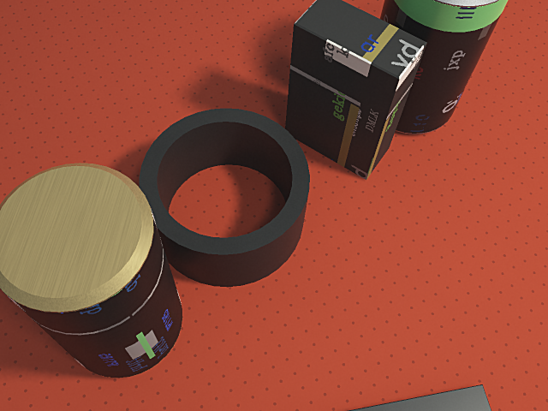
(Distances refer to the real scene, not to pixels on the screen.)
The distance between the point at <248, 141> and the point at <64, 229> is 0.156 metres.
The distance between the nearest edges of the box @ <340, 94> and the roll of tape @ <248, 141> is 0.026 metres.
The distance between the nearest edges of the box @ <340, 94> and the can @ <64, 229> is 0.129 metres.
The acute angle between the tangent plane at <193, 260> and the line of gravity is 0 degrees.
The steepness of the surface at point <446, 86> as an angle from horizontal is 90 degrees.
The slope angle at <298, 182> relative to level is 0 degrees.
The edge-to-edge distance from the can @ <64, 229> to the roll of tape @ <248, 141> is 0.008 metres.
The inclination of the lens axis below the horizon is 62 degrees.
